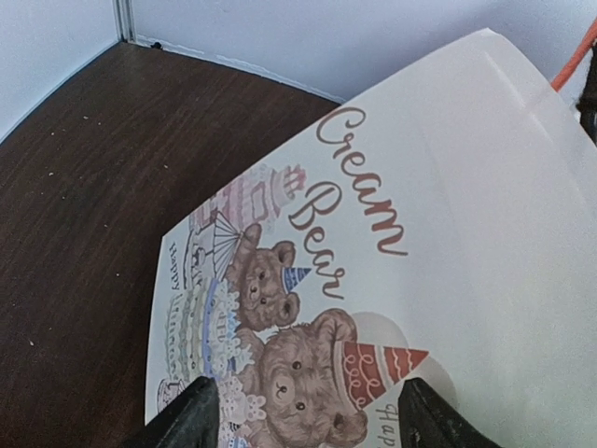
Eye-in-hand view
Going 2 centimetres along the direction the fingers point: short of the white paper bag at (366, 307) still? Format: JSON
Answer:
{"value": true}
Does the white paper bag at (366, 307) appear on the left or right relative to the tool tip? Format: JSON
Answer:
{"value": "right"}
